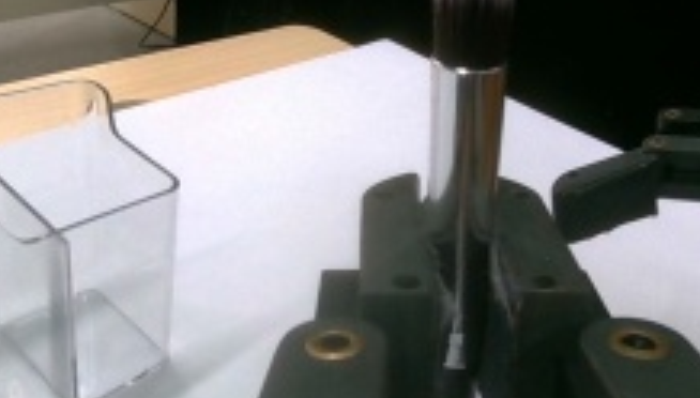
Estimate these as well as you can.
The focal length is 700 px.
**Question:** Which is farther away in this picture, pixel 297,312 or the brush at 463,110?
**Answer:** Looks like pixel 297,312.

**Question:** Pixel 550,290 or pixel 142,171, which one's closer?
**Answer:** Pixel 550,290.

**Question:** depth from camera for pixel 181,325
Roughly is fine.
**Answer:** 30 cm, roughly.

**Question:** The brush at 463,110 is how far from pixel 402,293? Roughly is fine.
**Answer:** 2 cm or so.

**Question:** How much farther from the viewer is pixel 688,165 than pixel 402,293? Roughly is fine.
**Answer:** About 15 cm further away.

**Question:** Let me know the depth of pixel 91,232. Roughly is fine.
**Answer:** Looks like 22 cm.

